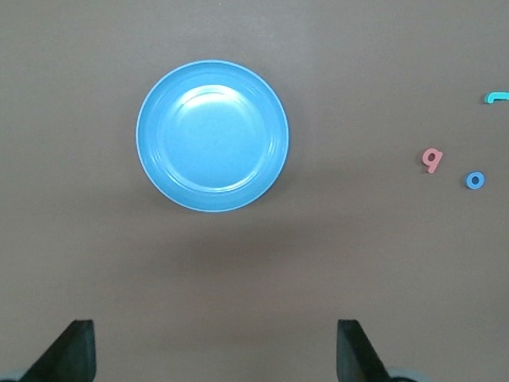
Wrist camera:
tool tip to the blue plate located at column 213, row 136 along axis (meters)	0.394
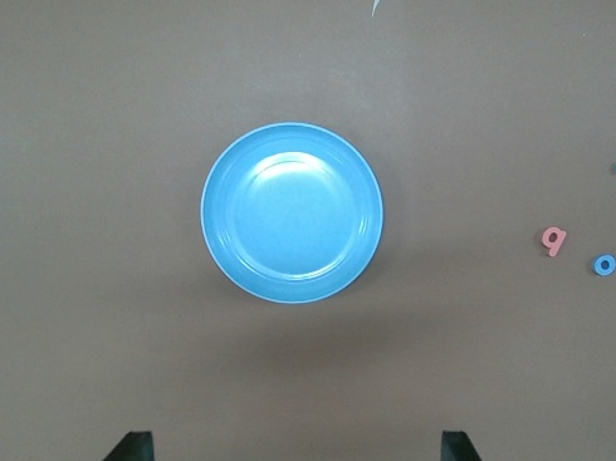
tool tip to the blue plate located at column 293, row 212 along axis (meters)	0.391
